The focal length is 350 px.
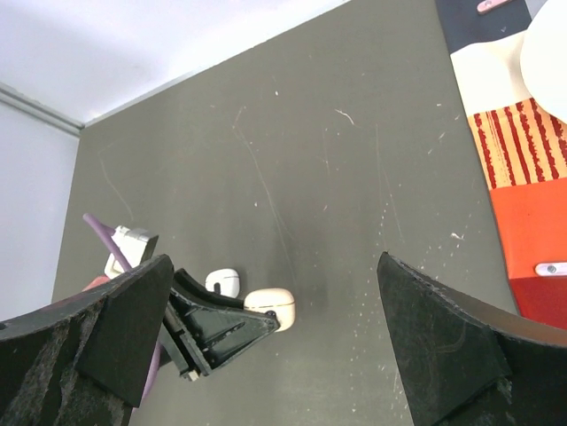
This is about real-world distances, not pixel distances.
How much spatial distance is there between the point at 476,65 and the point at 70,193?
2.732ft

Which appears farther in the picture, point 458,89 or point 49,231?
point 49,231

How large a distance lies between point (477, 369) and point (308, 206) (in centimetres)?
40.3

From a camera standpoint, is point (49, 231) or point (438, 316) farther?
point (49, 231)

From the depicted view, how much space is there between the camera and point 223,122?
605 millimetres

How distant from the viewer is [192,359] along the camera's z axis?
0.33 m

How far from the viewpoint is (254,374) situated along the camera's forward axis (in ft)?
1.47

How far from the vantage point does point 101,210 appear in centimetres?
71.7

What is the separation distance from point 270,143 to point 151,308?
440 millimetres

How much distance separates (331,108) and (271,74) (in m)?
0.14

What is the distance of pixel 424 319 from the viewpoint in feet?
0.34

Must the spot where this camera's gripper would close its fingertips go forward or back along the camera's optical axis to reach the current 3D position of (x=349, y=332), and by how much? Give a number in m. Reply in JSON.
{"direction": "forward", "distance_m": 0.255}

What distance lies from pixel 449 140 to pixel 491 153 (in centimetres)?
5.0

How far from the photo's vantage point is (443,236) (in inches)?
14.98

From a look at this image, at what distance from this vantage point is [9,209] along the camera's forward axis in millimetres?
730

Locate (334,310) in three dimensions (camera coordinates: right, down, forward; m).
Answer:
(0.062, 0.114, 0.419)

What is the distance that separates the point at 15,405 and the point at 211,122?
60.0 centimetres

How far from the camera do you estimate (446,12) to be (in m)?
0.45

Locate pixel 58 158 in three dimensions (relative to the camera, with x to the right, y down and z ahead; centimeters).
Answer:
(-55.1, -14.0, 84.1)

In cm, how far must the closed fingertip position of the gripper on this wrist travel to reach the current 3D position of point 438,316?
7.3

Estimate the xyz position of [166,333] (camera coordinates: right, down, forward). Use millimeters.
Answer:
(-111, 110, 325)

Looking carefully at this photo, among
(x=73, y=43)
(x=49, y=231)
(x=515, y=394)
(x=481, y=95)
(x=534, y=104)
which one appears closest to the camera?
(x=515, y=394)

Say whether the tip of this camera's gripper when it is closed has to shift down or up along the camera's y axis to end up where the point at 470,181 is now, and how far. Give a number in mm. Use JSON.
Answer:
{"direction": "up", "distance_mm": 58}

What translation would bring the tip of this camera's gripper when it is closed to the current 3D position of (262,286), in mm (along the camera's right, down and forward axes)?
(-25, 76, 329)

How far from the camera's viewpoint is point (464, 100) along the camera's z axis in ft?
1.32

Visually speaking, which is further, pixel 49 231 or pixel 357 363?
pixel 49 231

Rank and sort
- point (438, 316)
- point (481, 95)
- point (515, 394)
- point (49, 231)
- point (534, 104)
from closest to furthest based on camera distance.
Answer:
point (515, 394) < point (438, 316) < point (534, 104) < point (481, 95) < point (49, 231)
